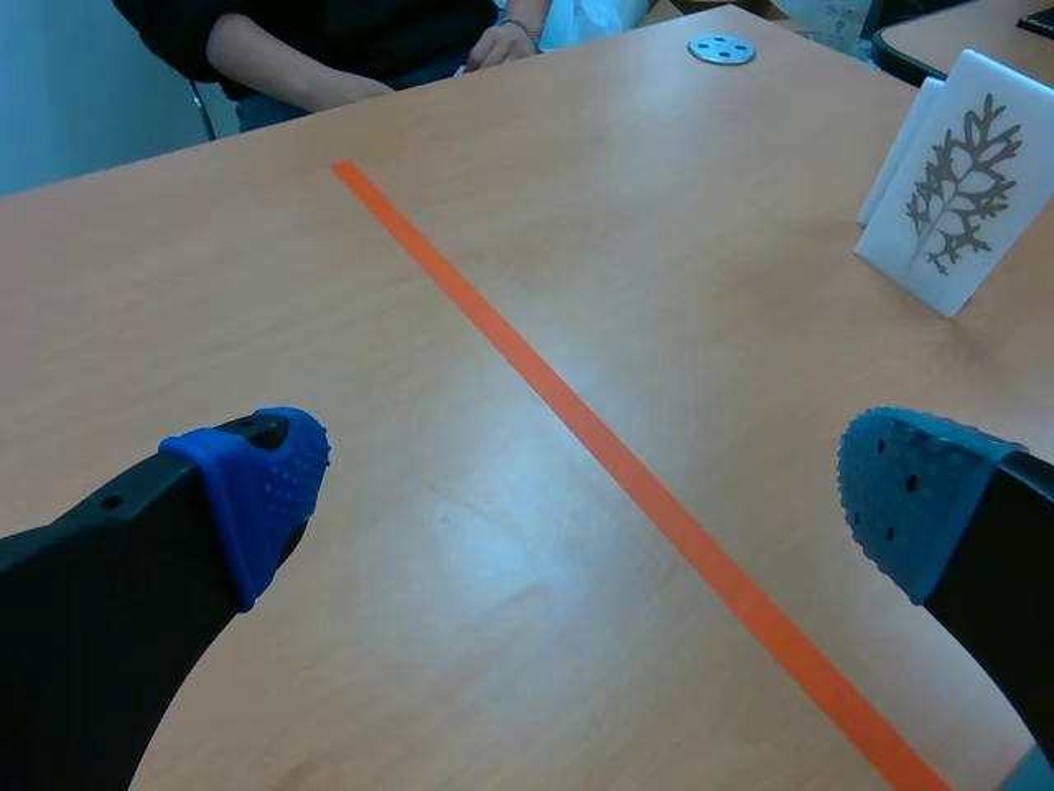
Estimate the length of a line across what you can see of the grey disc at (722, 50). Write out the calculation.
Real size ~ 7.9 cm
Edge pixels: (689, 50), (755, 50)
Apparent size = 755 - 689 = 66 px
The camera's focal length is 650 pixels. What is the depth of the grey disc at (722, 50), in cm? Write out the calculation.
Depth = focal length * real size / apparent size = 650 * 7.9 / 66 = 77.8 cm
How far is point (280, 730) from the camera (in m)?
0.28
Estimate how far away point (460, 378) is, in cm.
40.9
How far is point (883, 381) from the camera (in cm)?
42.0
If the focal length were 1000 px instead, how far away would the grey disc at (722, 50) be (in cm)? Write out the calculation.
Depth = focal length * real size / apparent size = 1000 * 7.9 / 66 = 119.7 cm
